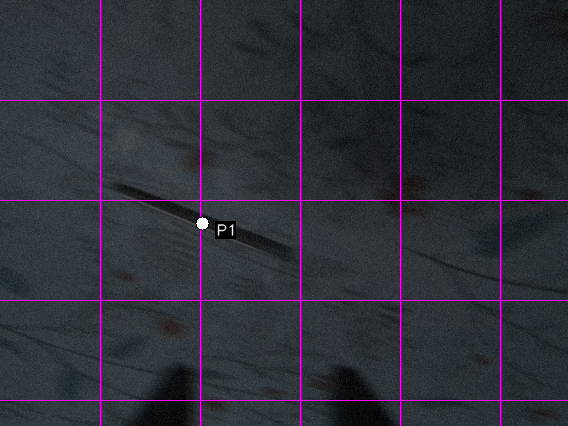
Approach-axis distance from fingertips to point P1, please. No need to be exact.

approx. 57 mm

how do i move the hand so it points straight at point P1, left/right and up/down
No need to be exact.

left 27 mm, up 12 mm

